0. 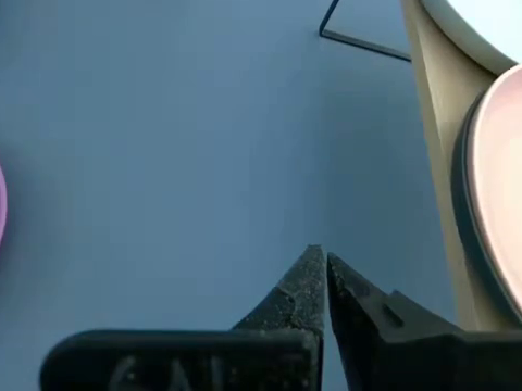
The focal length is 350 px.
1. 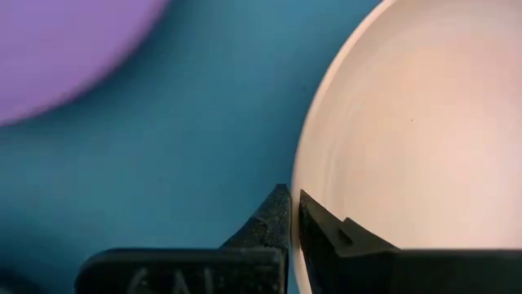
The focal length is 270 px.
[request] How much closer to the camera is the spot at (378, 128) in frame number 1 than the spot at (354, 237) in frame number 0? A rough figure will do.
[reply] 0.20m
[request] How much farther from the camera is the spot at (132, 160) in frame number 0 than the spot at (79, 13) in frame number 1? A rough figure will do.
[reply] 0.18m
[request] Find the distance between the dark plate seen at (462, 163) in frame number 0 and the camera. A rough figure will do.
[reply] 0.18m
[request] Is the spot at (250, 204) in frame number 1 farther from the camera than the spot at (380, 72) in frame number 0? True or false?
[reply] false
